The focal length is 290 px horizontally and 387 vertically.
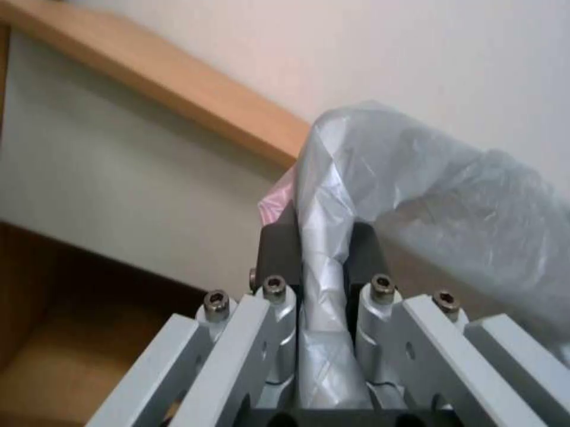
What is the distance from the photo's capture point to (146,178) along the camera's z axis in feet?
0.967

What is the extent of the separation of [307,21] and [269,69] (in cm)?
10.2

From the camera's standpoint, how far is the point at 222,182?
30.9 cm

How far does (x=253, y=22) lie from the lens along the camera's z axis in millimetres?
562

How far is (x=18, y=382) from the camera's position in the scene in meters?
0.393

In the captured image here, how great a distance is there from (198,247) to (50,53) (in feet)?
0.611

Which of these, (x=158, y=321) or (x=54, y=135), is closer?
(x=54, y=135)

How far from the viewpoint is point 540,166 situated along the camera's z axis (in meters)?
0.784

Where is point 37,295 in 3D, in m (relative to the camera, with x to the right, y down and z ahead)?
(-0.367, 0.091, 0.427)

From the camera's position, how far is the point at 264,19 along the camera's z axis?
564 millimetres

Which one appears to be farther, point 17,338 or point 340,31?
point 340,31

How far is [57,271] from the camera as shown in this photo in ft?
1.553

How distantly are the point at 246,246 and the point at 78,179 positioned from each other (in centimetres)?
17.7

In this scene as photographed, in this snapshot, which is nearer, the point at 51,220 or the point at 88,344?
the point at 51,220

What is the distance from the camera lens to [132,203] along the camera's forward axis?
30.1 centimetres

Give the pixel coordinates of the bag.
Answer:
[427, 178]

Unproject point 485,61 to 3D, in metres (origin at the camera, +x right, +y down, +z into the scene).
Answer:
(0.468, -0.265, 0.670)

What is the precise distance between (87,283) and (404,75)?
73.4 cm
